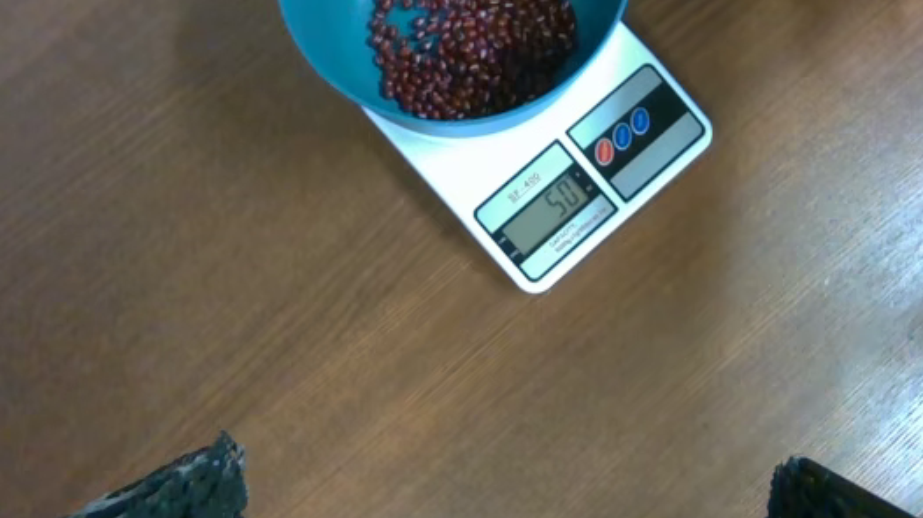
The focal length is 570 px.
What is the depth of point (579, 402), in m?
0.34
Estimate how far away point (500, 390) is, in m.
0.34
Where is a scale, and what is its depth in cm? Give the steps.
Location: (544, 183)
Endpoints: (450, 206), (639, 42)
Size in pixels = sqrt((639 - 450)**2 + (206 - 42)**2) = 250 px
Physical size ~ 15.1 cm
Depth = focal length * physical size / size in pixels = 570 * 15.1 / 250 = 34.4 cm
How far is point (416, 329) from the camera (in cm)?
34.6
